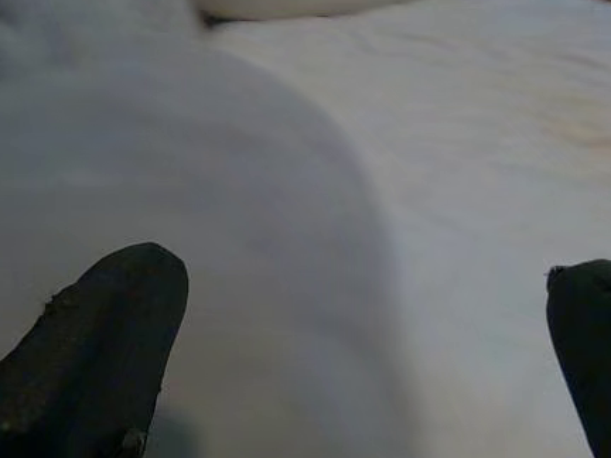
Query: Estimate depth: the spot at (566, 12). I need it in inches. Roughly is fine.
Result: 37
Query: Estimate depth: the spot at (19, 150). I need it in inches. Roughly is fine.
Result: 8
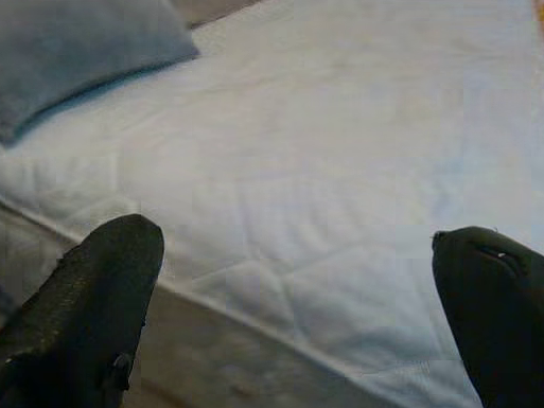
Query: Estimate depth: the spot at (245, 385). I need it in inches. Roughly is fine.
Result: 20
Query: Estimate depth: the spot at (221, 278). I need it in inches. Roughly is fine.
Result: 18
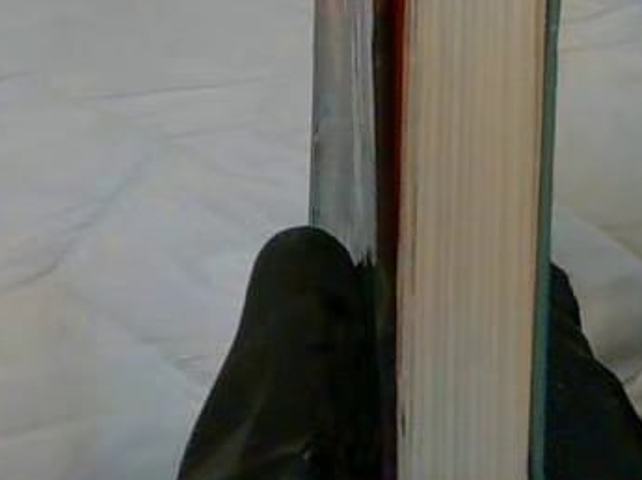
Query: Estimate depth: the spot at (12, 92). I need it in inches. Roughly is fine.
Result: 15
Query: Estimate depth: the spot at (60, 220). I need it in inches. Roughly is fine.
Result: 13
